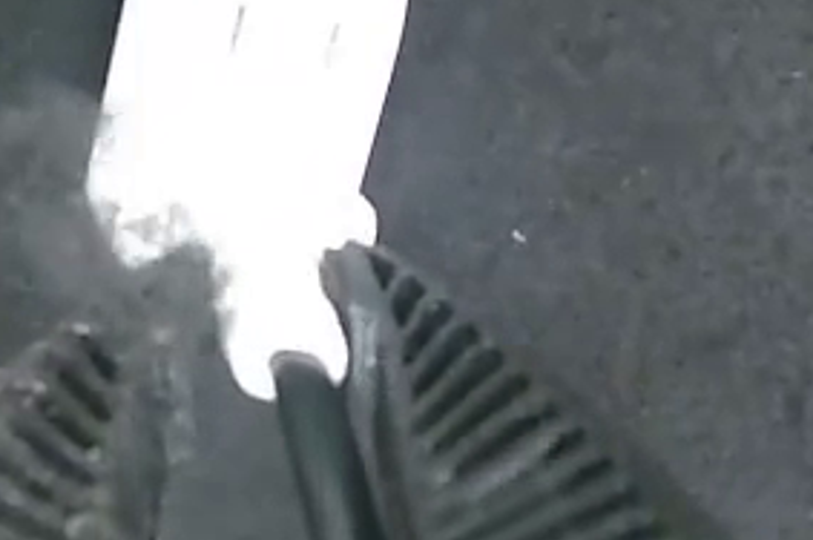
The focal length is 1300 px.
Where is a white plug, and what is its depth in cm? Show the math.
Location: (265, 1)
Edges: (114, 62), (381, 117)
Span in pixels = √((381 − 114)² + (117 − 62)²) = 273 px
Real span ≈ 3.3 cm
Distance from the camera = focal length × real span / span in pixels = 1300 × 3.3 / 273 = 15.7 cm
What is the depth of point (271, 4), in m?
0.145
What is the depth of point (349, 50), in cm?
14.8
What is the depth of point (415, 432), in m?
0.101
